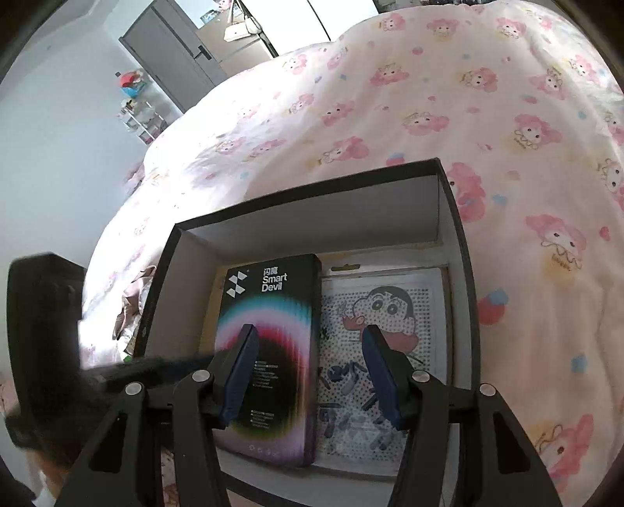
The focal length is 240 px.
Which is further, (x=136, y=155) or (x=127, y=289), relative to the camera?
(x=136, y=155)

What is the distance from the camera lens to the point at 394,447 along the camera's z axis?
133mm

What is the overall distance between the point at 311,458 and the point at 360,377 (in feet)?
0.265

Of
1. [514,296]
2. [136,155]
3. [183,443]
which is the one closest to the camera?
[183,443]

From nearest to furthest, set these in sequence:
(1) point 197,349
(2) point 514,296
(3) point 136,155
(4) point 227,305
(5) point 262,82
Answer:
(2) point 514,296 < (4) point 227,305 < (1) point 197,349 < (5) point 262,82 < (3) point 136,155

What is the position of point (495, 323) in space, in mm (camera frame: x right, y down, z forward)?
(155, 47, 152)

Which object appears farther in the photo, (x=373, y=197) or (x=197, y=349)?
(x=197, y=349)

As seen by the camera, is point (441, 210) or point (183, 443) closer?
point (183, 443)

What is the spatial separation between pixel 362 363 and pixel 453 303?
86 millimetres

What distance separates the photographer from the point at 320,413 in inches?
6.61

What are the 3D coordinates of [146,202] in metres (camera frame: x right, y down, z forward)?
(-0.535, -0.209, 0.632)

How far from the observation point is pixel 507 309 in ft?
0.494

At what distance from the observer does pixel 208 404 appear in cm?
6.6

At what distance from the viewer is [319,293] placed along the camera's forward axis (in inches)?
8.38

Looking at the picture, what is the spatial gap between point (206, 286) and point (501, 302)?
0.337 metres

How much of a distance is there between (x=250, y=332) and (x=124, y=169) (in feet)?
8.638

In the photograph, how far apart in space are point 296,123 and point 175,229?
37.3 cm

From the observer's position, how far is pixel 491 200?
20.3cm

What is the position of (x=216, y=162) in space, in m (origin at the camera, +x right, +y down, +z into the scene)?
(-0.220, -0.244, 0.497)

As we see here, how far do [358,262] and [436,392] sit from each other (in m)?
0.165

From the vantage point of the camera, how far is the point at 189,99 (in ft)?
6.628

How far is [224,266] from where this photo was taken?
0.319 m

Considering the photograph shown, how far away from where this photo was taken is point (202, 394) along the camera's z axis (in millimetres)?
68
